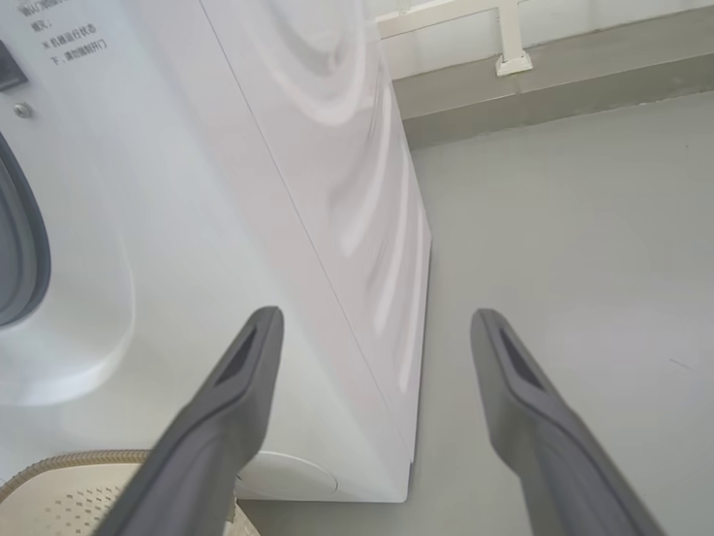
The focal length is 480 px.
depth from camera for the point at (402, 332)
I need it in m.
I'd estimate 0.539 m.
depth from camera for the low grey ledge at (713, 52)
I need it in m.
I'd estimate 0.874 m.
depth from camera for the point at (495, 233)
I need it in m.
I'd estimate 0.788 m.
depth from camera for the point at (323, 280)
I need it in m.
I'd estimate 0.343 m.
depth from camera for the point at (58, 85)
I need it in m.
I'd estimate 0.219 m.
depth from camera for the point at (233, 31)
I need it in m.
I'd estimate 0.262 m.
